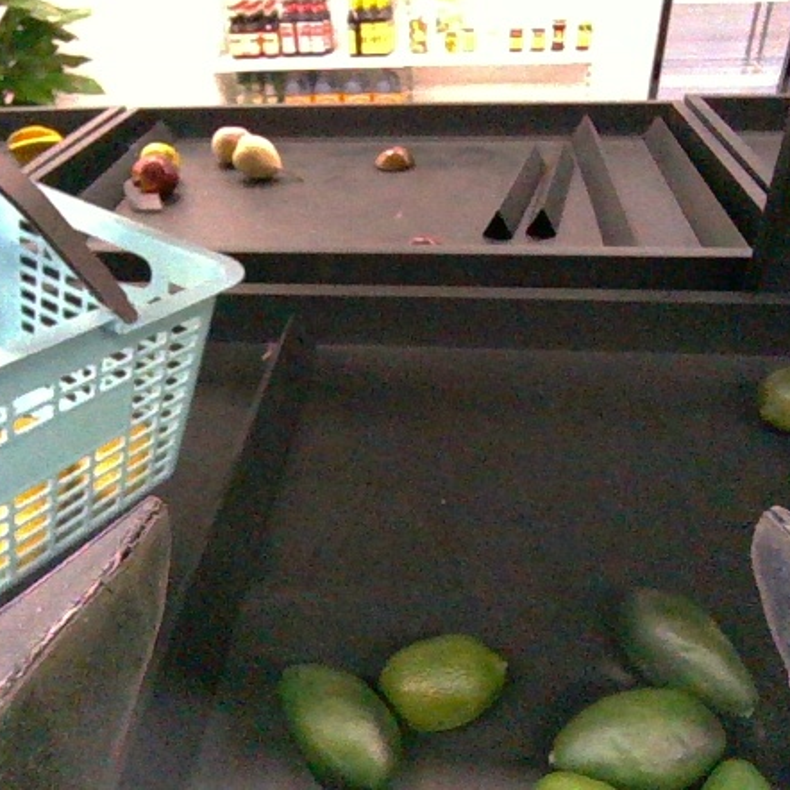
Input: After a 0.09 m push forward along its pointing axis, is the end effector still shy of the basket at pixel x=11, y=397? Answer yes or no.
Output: Yes
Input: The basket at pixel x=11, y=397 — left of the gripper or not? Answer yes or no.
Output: Yes
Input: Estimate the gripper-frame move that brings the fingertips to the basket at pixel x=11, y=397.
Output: 0.207 m to the left, 0.122 m down, 0.227 m forward
